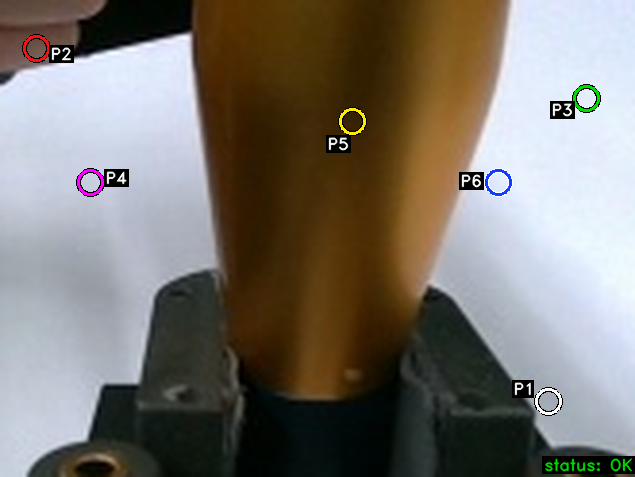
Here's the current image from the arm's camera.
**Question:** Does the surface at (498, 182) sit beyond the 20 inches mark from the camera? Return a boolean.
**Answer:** False

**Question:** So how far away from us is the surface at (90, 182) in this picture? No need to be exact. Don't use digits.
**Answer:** Fifteen inches.

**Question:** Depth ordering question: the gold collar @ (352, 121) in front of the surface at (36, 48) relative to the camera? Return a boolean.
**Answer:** True

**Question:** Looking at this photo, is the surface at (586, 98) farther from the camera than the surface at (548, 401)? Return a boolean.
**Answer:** True

